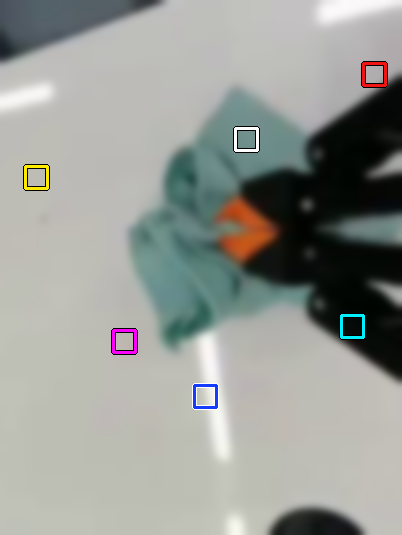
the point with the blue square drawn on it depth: 0.308 m
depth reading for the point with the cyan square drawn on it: 0.117 m
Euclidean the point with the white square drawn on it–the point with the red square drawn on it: 0.107 m
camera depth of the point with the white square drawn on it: 0.261 m
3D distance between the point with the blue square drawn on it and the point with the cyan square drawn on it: 0.217 m
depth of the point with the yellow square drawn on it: 0.307 m
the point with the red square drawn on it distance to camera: 0.249 m
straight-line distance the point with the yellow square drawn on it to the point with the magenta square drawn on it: 0.181 m
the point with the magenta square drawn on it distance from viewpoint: 0.314 m
